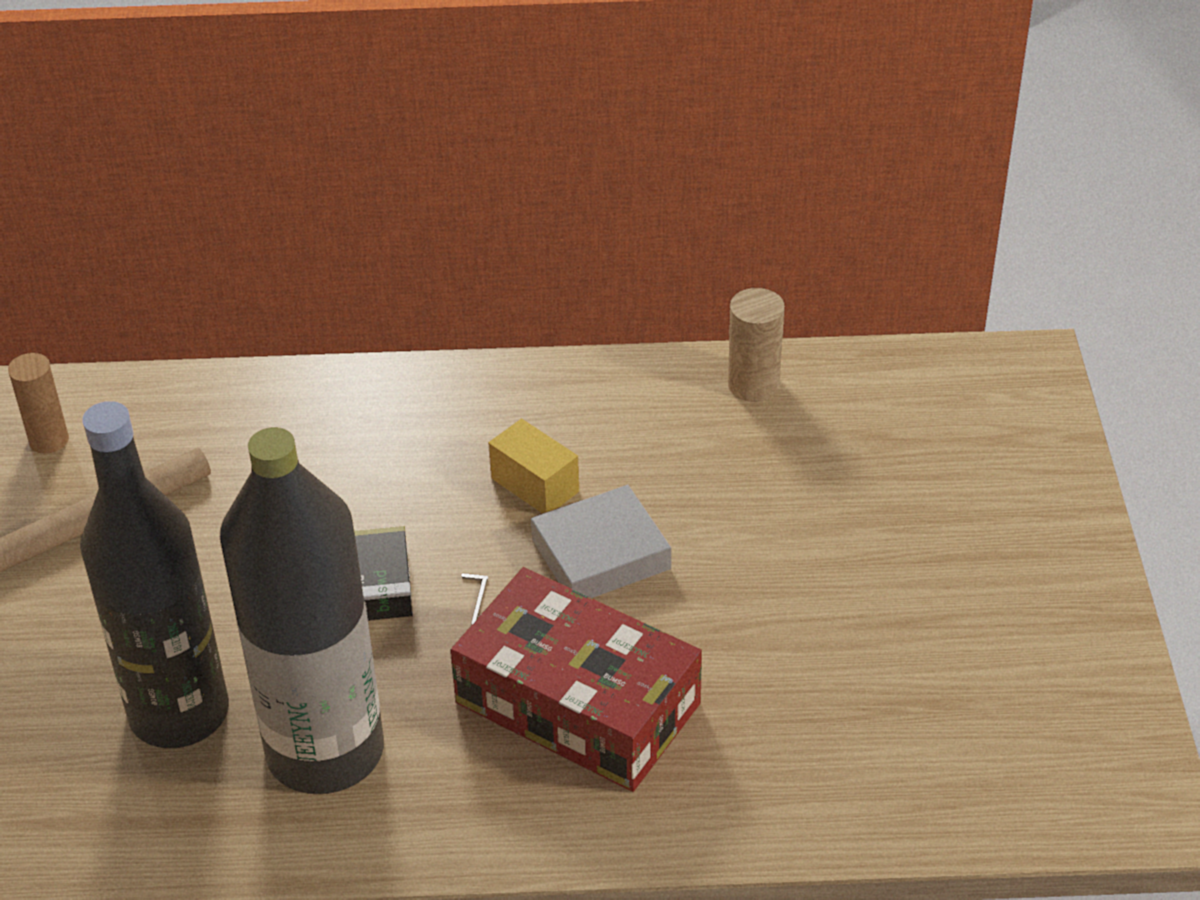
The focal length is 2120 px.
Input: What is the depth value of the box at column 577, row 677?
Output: approximately 1.52 meters
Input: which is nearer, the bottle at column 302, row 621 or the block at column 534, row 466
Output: the bottle
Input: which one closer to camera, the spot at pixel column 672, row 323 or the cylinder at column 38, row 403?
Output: the cylinder at column 38, row 403
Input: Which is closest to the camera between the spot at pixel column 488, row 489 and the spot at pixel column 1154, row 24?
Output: the spot at pixel column 488, row 489
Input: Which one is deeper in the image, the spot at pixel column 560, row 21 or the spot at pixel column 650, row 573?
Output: the spot at pixel column 560, row 21
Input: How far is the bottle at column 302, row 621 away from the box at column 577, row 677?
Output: approximately 0.22 meters
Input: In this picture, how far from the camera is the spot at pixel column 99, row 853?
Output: approximately 1.50 meters
